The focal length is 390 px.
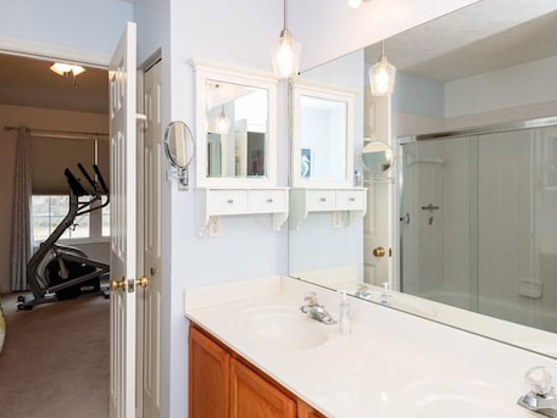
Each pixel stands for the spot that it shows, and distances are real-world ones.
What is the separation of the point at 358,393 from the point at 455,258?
62cm

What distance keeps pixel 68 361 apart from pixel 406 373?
3.06 m

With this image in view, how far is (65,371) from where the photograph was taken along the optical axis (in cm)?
312

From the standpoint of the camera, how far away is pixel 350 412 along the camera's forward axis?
40.0 inches

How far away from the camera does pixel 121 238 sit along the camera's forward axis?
188 centimetres

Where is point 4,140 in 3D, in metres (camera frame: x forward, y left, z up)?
(5.46, 3.77, 0.94)

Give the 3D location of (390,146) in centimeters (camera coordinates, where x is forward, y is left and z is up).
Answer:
(165, -48, 26)

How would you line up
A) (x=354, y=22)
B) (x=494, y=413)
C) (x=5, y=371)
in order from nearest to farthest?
(x=494, y=413) → (x=354, y=22) → (x=5, y=371)

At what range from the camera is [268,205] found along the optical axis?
2037mm

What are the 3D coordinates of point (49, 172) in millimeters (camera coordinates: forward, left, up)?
(5879, 3390, 546)

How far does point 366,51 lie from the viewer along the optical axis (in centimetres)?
172

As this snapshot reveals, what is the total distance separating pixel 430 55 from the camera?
4.82 feet

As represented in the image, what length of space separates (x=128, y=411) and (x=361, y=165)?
146 centimetres

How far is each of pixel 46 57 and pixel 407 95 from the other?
6.37 ft

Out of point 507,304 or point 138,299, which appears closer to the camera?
point 507,304

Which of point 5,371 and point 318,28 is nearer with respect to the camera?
point 318,28

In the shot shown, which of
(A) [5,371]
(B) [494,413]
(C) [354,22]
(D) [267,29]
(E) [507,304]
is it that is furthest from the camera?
(A) [5,371]

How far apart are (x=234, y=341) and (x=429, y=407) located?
74 cm

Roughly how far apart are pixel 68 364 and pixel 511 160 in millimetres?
3445

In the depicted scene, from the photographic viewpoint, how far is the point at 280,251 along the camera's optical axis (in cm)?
224

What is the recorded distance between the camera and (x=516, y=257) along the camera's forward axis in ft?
4.06

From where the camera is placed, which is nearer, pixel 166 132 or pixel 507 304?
pixel 507 304

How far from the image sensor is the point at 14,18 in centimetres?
208
